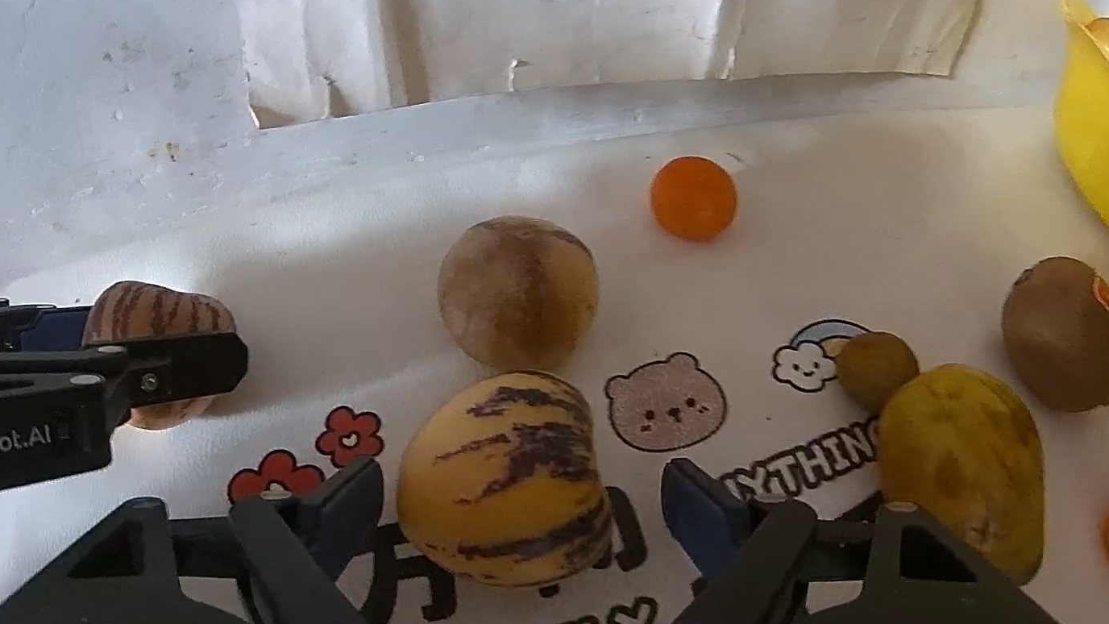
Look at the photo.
(1) Hauling the yellow mango over to the brown round melon at [519, 290], which side of the yellow mango is the trailing side, right or left?
A: left B: right
Solution: B
(2) Where should a text box go to avoid covering the yellow mango, left or right?
A: left B: right
Solution: A
(3) Measured horizontally, which side edge of the photo is a longer distance from the small brown fruit at [878, 368]: left or right?
A: right B: left
Solution: B
(4) Which of the yellow striped melon at [507, 484] or the brown round melon at [519, 290] would a wiper moving upward from the image's bottom border reach sooner?
A: the brown round melon B: the yellow striped melon
Solution: B
(5) If the photo were a map with north at the top, would the yellow mango be south of the small brown fruit at [878, 368]?
A: yes B: no
Solution: A
(6) Turning the photo upside down by spinning it 180 degrees, on which side would the small brown fruit at [878, 368] appear, right or left?
A: left B: right
Solution: A
